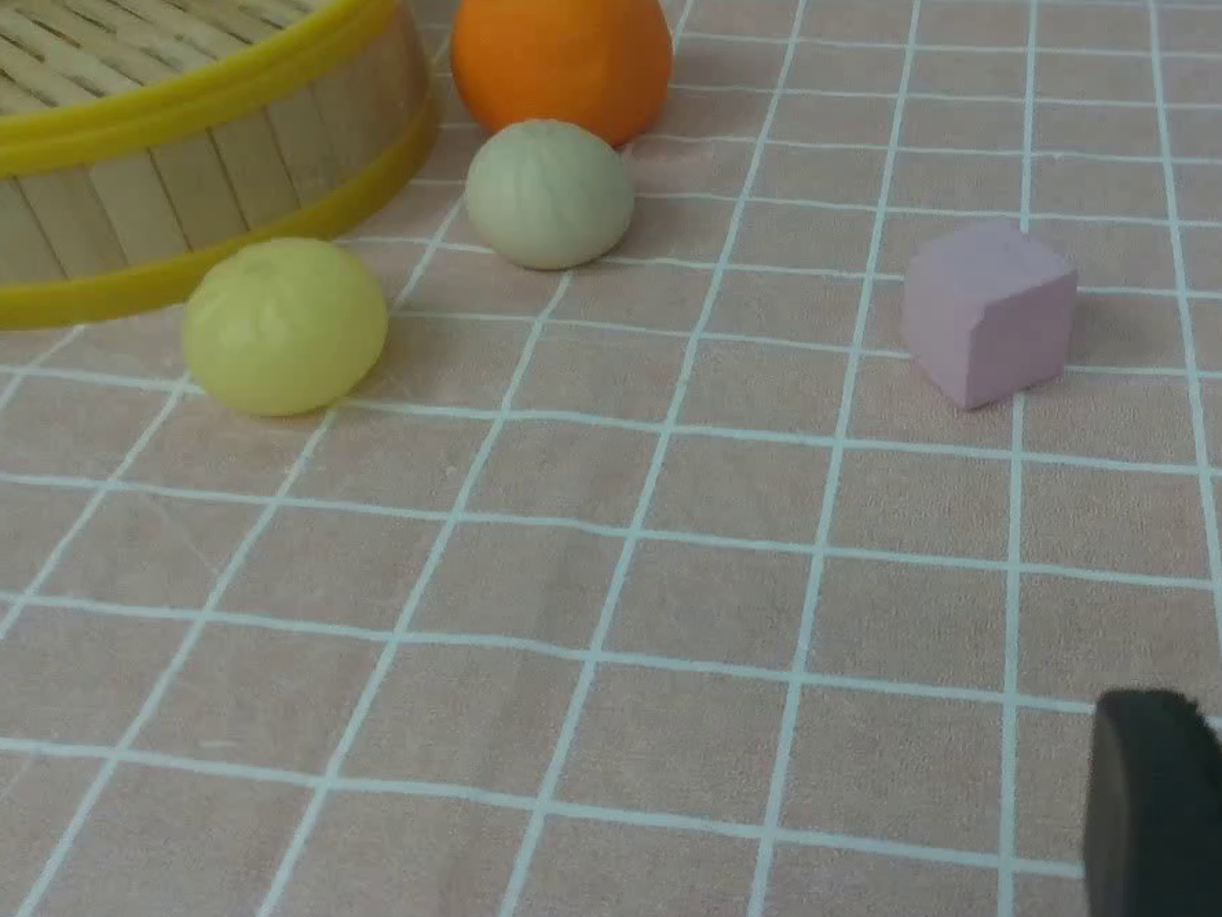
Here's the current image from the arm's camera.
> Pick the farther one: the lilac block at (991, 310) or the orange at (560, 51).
The orange is deeper.
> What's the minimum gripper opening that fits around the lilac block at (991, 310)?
Around 5.1 centimeters, I'd say.
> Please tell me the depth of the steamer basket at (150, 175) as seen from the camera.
Estimated at 37.5 centimeters.
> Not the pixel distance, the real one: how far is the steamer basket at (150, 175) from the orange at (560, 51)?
Roughly 13.5 centimeters.
